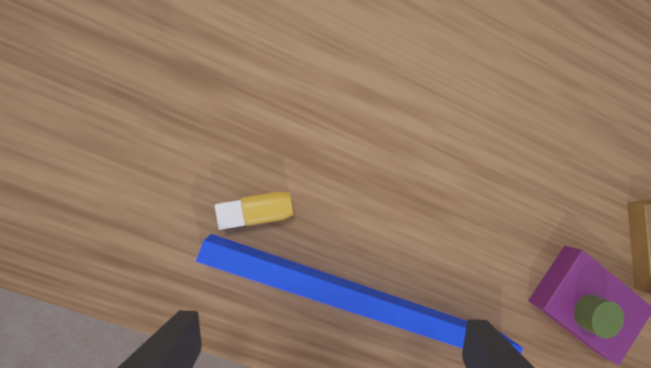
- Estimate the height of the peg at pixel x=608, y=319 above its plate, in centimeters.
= 1.3
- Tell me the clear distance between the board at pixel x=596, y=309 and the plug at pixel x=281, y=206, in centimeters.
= 17.4
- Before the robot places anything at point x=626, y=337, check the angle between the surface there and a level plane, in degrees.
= 0
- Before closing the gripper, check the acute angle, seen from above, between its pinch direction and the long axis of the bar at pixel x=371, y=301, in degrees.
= 20
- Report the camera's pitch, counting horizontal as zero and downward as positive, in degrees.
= 81
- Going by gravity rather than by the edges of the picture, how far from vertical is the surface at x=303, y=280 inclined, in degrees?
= 90
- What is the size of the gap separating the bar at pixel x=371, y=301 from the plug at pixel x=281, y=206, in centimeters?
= 0.7
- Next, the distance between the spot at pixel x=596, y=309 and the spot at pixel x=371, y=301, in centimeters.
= 14.3
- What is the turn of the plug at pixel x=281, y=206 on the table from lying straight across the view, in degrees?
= 9
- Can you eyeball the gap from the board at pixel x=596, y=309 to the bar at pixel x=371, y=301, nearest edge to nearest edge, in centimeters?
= 2.9
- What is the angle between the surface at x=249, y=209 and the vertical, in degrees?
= 89
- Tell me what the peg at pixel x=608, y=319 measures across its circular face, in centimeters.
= 2.3
